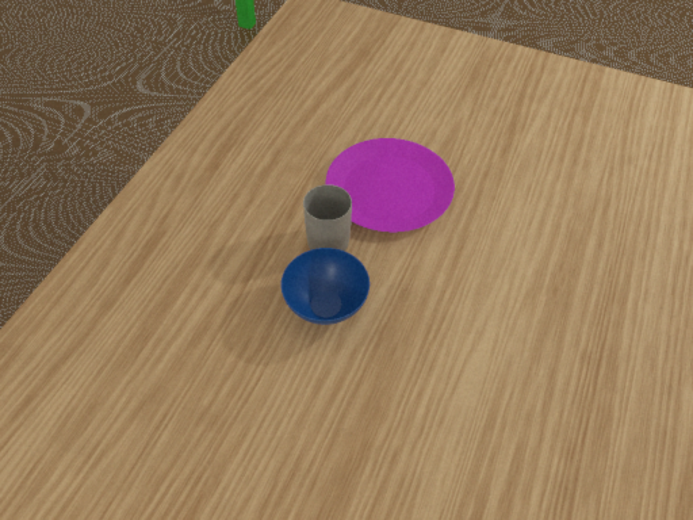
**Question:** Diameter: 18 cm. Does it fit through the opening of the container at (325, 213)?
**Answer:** nope

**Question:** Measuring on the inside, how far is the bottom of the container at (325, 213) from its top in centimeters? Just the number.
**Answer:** 11

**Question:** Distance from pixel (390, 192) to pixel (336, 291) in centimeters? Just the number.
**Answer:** 27

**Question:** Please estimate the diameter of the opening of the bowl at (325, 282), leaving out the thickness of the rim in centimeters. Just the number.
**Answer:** 15

